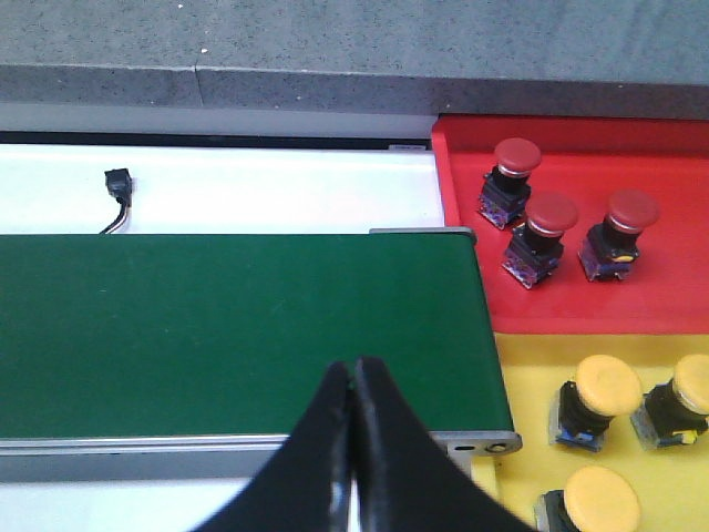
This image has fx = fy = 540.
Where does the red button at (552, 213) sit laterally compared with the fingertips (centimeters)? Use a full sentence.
The TCP must translate sideways to align with the red button at (552, 213), by 14.2cm to the right.

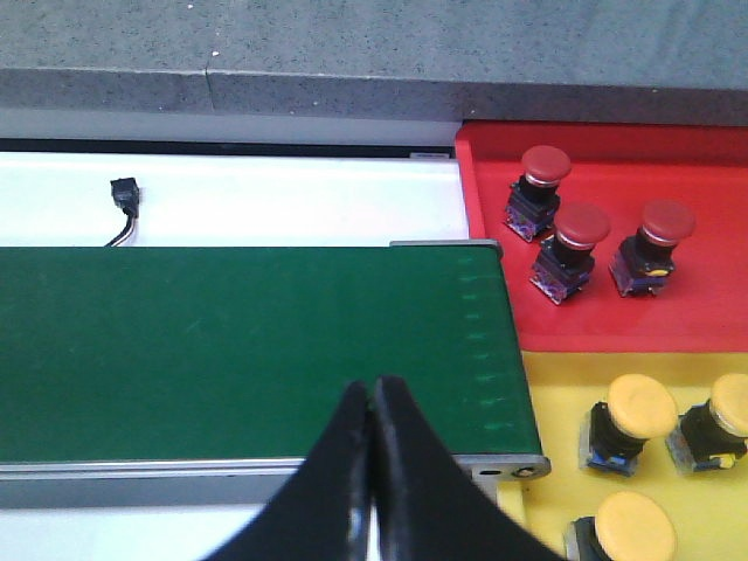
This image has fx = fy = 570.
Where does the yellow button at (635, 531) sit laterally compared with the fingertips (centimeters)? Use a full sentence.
The TCP must translate sideways to align with the yellow button at (635, 531), by 12.2cm to the right.

